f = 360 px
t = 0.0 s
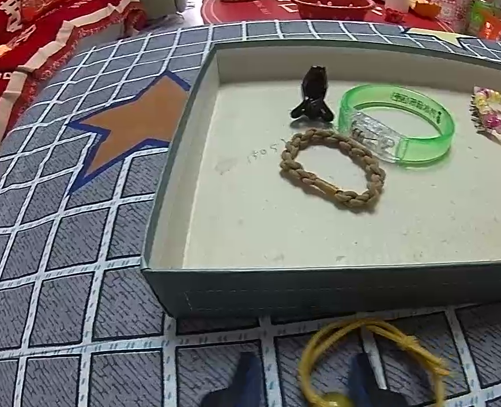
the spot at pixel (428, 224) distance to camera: 6.3 inches
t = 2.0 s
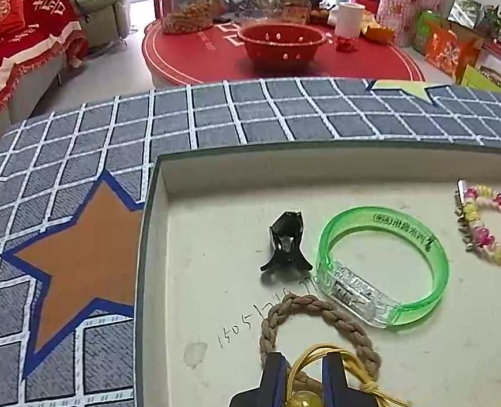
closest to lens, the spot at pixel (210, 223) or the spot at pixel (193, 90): the spot at pixel (210, 223)
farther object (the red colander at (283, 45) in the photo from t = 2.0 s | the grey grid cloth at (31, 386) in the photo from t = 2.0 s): the red colander
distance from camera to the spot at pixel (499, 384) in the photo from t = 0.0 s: 4.0 inches
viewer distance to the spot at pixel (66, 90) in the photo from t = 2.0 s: 70.9 inches
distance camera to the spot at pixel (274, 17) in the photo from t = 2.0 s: 38.4 inches
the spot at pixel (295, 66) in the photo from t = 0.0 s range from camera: 10.6 inches
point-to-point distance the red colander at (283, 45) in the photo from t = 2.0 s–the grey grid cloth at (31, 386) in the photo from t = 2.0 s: 25.1 inches
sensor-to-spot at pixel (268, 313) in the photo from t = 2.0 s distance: 6.5 inches
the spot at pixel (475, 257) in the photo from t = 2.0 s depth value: 7.6 inches
